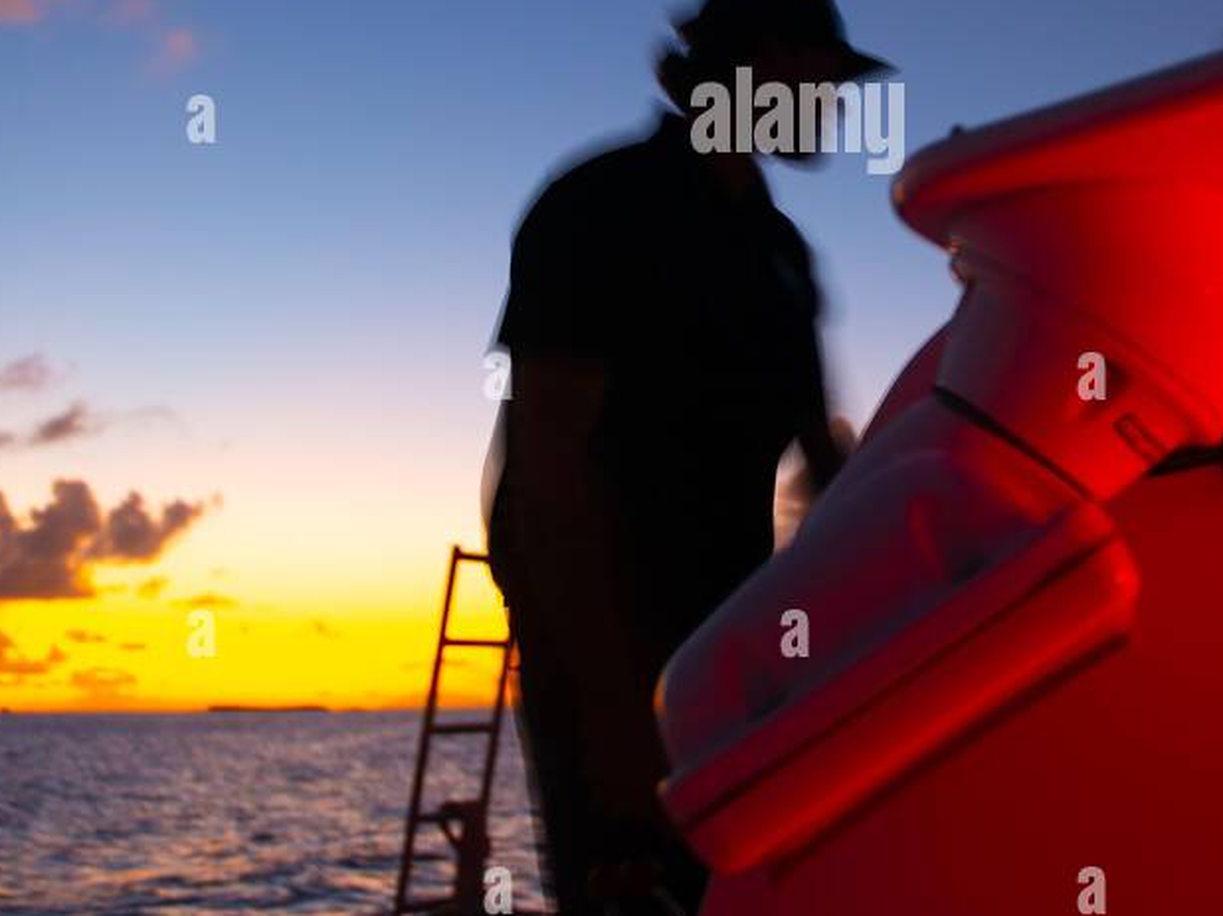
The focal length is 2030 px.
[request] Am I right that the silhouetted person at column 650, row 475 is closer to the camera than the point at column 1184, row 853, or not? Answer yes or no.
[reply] no
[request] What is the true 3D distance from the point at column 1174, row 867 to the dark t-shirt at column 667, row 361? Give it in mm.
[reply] 1258 mm
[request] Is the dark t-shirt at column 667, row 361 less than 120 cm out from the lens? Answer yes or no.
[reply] no
